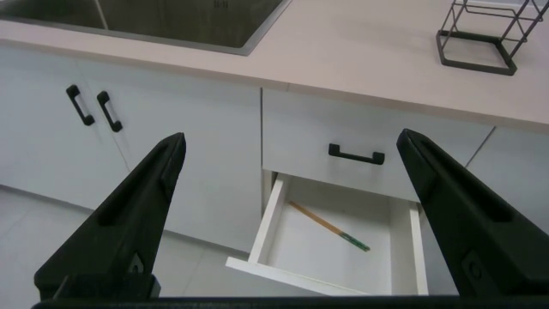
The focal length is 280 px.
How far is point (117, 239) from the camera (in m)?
0.073
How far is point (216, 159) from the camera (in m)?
0.642
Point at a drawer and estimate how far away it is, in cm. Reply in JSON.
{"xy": [302, 257], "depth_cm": 67.7}
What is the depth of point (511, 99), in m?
0.438
